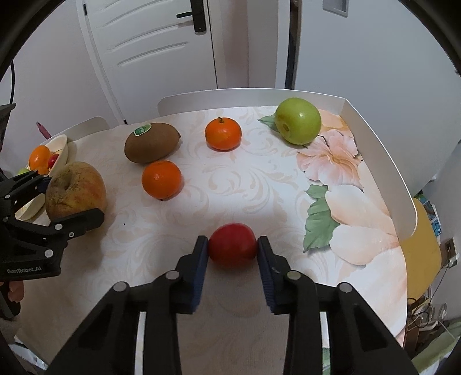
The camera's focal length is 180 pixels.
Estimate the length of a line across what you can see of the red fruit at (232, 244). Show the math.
Physical size ≈ 3.0 cm
Endpoints: (232, 223), (233, 268)
Size in the image = √((233 − 232)² + (268 − 223)²) = 45 px
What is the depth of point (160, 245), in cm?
13.2
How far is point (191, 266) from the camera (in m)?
0.087
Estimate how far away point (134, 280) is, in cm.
11.6
